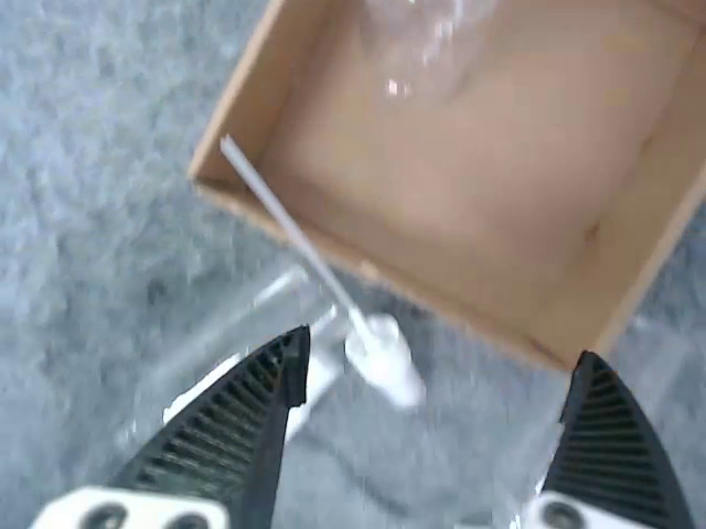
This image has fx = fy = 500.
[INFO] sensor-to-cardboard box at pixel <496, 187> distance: 21.5 centimeters
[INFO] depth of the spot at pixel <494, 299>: 21.7 centimeters
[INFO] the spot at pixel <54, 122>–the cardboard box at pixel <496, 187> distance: 19.7 centimeters
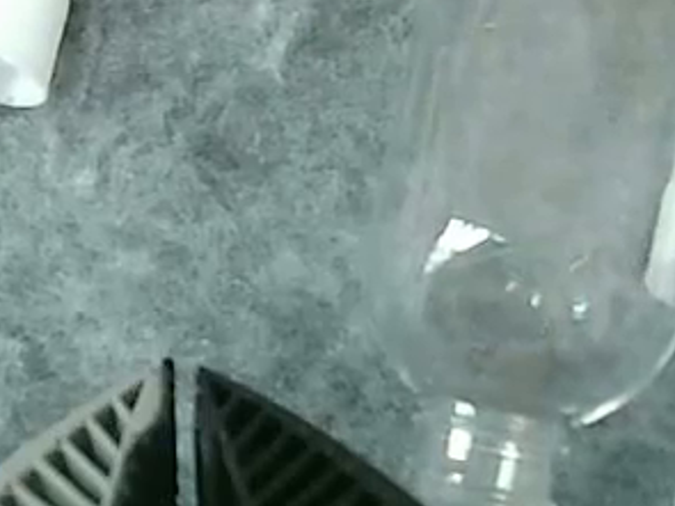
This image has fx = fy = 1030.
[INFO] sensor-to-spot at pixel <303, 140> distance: 15.6 centimeters
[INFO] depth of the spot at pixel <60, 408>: 14.3 centimeters
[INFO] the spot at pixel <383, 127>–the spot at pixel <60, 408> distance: 6.3 centimeters
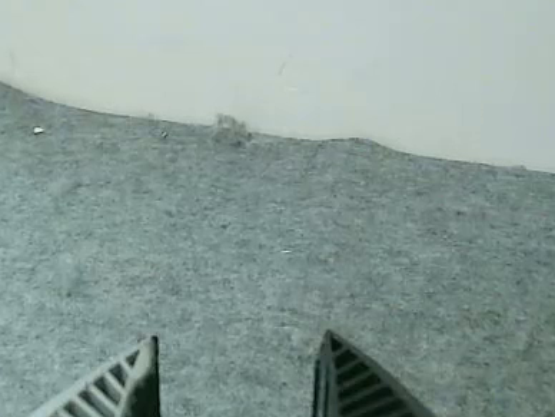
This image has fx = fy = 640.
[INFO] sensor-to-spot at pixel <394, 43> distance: 44.5 centimeters
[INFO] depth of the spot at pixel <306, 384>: 28.6 centimeters
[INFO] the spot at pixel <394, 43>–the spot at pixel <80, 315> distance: 27.2 centimeters
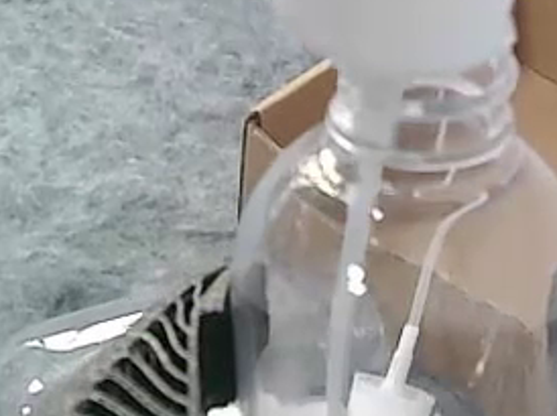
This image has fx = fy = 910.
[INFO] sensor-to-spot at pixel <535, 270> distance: 11.1 centimeters
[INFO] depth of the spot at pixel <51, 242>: 29.2 centimeters
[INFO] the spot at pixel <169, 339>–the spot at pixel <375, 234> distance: 2.9 centimeters
